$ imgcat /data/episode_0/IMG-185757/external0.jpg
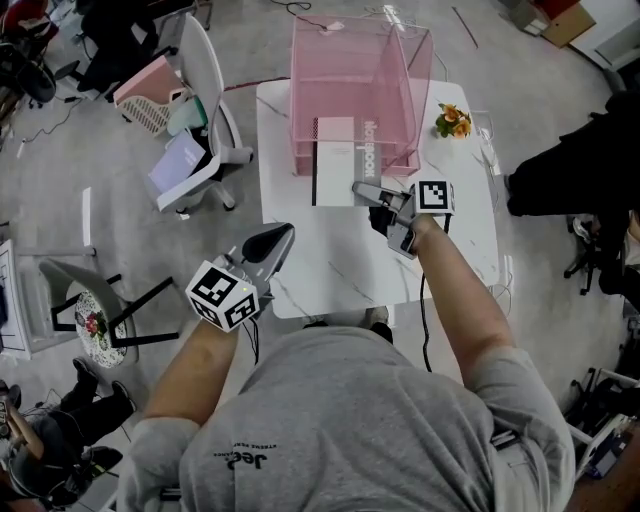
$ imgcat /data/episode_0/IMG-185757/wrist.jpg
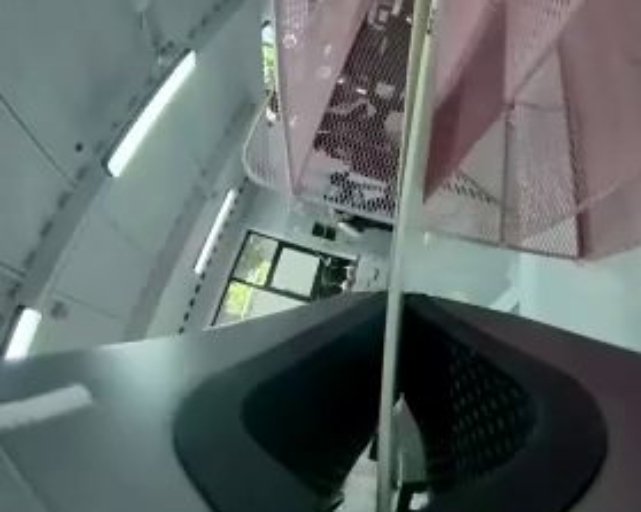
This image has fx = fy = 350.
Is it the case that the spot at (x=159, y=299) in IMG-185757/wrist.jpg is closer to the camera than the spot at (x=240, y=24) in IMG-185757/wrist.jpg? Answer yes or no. No.
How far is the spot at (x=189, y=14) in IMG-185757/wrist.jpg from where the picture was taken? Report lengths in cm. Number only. 277
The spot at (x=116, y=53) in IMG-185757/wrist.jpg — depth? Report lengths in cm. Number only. 222
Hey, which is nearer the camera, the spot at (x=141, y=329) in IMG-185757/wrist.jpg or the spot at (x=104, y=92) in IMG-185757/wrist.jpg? spot at (x=104, y=92) in IMG-185757/wrist.jpg
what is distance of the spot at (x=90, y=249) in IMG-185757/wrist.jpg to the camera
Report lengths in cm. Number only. 297
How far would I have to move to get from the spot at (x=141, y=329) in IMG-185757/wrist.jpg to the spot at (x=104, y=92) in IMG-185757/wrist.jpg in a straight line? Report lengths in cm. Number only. 269
